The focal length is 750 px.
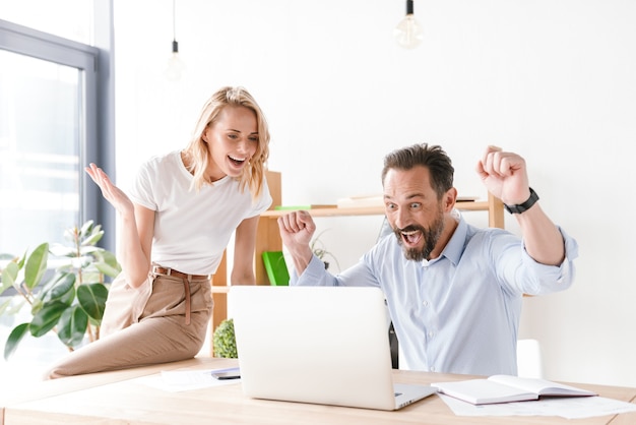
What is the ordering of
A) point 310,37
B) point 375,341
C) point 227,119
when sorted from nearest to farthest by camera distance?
point 375,341 < point 227,119 < point 310,37

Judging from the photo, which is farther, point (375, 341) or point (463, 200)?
point (463, 200)

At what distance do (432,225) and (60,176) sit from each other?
8.97 feet

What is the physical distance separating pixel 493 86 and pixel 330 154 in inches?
32.7

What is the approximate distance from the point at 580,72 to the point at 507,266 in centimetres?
158

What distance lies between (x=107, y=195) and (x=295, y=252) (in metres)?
0.61

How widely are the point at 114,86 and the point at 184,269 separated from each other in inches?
89.1

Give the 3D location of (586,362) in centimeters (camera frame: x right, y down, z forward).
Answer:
(111, 62, 312)

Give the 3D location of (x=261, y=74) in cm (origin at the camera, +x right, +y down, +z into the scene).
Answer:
(-29, -70, 384)

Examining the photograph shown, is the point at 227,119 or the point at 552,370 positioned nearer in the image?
the point at 227,119

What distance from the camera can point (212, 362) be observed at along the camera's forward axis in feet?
7.03

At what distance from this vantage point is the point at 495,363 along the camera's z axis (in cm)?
200

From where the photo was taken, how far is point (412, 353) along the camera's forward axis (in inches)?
82.4

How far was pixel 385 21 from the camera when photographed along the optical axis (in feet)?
11.7

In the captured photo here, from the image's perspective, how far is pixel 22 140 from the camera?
389cm

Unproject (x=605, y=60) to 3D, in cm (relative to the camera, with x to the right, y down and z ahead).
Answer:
(118, -62, 309)

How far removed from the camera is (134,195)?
2.34 m

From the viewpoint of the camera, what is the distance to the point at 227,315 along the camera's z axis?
384cm

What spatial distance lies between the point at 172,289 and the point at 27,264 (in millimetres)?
1437

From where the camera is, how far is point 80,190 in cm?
426

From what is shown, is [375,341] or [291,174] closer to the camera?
[375,341]

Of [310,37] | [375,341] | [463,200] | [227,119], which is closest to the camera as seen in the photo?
[375,341]

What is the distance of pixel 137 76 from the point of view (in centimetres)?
423
